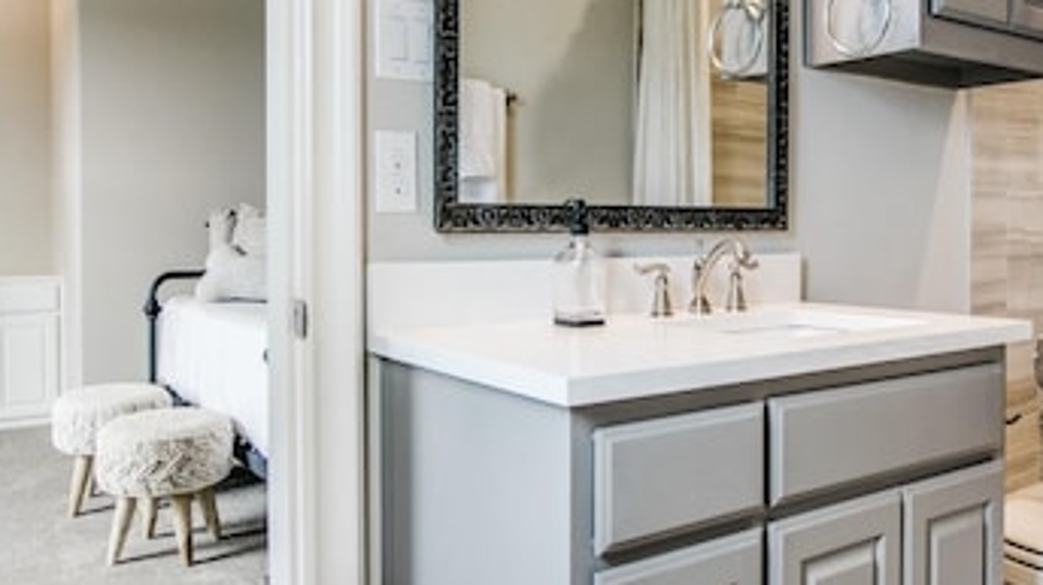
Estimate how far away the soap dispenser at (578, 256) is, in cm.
150.5
